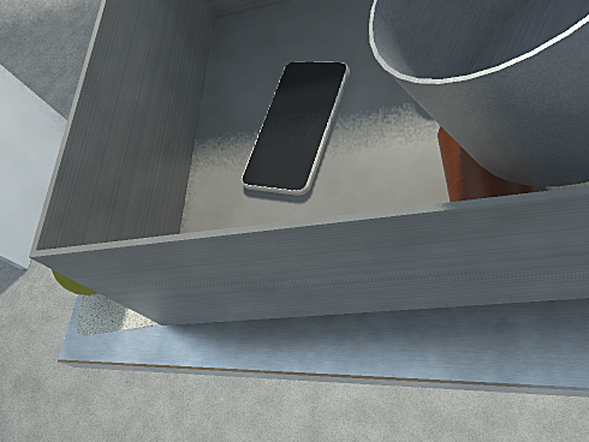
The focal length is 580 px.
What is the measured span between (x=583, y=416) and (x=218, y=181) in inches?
38.23

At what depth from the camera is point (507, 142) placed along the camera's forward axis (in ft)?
1.097

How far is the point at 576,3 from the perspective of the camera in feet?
1.371

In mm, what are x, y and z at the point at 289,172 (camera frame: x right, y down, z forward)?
(-5, -49, 579)

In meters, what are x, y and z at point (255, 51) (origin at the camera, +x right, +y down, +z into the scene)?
(-0.045, -0.199, 0.688)

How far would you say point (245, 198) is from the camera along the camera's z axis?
595 mm

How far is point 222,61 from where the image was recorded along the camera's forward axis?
0.700 metres

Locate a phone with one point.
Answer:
(296,127)

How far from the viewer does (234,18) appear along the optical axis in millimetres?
727

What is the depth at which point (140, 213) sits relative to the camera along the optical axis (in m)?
0.548

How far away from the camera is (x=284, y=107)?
620 mm

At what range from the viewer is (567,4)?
1.389 ft
